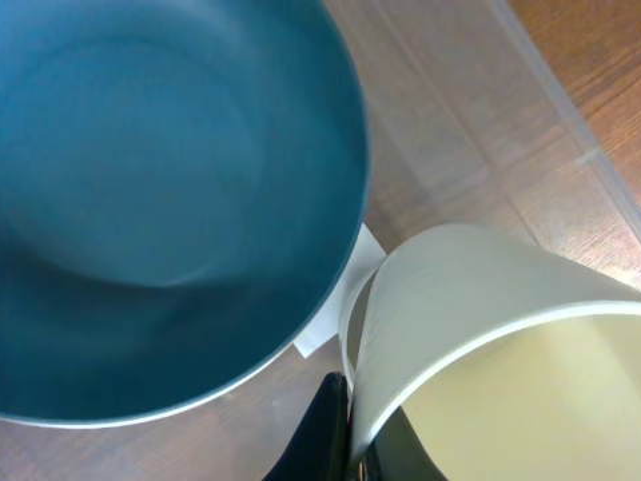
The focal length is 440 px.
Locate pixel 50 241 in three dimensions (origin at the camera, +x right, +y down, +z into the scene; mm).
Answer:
(-123, 0, 209)

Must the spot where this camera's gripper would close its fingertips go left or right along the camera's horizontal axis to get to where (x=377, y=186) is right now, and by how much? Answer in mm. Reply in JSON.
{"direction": "right", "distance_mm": 26}

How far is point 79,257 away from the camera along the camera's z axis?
0.692ft

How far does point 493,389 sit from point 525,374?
0.011 meters

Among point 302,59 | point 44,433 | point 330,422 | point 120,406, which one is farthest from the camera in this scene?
point 44,433

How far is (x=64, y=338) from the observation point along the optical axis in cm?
19.7

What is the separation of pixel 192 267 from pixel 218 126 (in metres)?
0.071

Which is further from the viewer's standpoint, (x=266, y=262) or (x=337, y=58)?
(x=266, y=262)

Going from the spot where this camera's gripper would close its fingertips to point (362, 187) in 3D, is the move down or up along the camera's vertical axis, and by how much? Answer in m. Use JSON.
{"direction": "up", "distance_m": 0.056}

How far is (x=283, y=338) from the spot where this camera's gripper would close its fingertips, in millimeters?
84

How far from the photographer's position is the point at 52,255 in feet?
0.683

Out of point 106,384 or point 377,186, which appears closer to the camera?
point 106,384

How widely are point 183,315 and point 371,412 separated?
0.155 meters

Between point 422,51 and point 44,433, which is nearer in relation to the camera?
point 44,433

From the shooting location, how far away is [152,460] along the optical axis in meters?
0.228

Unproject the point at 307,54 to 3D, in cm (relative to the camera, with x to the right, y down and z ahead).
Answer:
(-0.5, -8.4, 19.6)

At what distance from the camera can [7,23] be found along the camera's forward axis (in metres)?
0.191

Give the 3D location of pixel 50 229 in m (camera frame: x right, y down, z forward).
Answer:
(-0.123, -0.005, 0.210)

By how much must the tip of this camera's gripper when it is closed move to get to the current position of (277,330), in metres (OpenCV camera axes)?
(-0.025, 0.004, 0.089)

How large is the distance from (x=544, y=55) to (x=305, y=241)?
211mm

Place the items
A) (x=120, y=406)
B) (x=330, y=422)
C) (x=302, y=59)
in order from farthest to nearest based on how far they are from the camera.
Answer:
1. (x=302, y=59)
2. (x=120, y=406)
3. (x=330, y=422)

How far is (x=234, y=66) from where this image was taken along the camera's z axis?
21.7 centimetres

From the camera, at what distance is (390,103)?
260 mm

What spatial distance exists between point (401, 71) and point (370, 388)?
228 millimetres

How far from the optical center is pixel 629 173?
0.900 ft

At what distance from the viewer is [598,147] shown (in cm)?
27.3

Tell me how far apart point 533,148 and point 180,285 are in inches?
8.87
